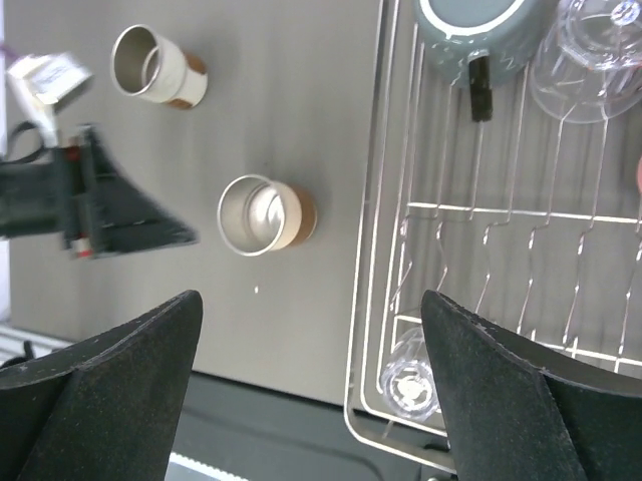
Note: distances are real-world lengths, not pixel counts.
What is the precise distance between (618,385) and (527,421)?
1.8cm

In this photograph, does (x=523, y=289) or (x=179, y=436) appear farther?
(x=179, y=436)

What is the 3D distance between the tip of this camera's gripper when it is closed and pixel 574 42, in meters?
0.23

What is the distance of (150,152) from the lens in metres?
0.55

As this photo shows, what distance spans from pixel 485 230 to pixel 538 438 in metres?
0.32

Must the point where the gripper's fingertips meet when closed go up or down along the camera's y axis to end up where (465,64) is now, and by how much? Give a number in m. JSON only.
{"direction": "up", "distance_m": 0.150}

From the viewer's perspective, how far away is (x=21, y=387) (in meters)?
0.06

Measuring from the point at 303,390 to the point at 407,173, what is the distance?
0.27m

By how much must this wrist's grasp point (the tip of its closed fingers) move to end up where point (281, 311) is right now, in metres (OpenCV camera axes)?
(-0.043, 0.059, 0.315)

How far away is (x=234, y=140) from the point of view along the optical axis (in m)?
0.48

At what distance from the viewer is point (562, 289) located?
339 mm

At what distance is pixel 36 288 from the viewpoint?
2.221 ft

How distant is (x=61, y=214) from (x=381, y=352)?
31.5cm

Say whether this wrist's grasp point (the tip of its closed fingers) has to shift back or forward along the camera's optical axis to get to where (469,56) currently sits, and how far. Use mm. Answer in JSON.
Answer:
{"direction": "forward", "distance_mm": 122}

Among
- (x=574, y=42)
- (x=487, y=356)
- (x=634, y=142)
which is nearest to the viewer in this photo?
(x=487, y=356)

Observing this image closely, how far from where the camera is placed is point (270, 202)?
430 millimetres

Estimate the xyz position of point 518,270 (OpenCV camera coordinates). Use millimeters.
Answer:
(179, 24, 354)

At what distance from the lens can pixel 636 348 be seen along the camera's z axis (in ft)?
1.04

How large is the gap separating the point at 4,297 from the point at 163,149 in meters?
0.51

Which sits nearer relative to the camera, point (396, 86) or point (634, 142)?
point (634, 142)

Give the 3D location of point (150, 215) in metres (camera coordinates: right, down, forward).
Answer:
(-0.139, -0.023, 0.321)

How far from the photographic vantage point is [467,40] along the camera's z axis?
260 mm

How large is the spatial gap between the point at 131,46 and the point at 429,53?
34.8cm

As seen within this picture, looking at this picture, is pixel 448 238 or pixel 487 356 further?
pixel 448 238

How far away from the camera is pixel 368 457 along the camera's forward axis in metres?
0.42

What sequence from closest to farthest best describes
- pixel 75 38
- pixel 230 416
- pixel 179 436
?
1. pixel 230 416
2. pixel 179 436
3. pixel 75 38

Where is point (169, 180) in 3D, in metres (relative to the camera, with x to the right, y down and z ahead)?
(-0.206, -0.086, 0.532)
